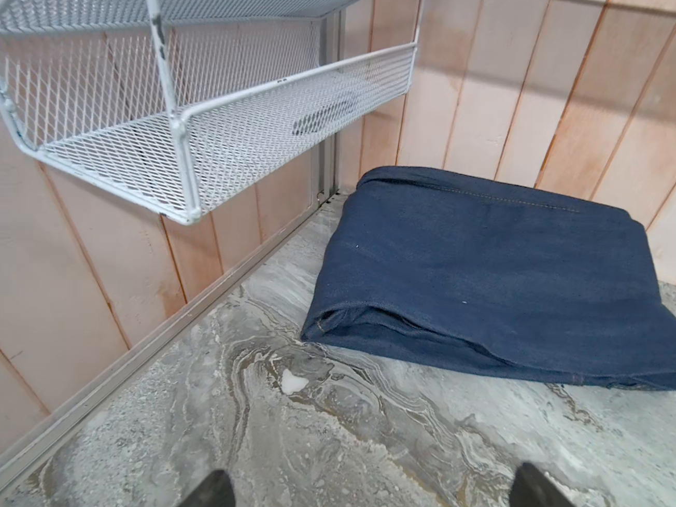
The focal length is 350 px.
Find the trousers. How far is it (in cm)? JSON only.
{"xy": [493, 287], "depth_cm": 32.0}
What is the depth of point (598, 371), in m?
0.267
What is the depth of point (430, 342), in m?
0.286
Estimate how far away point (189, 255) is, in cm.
34.4
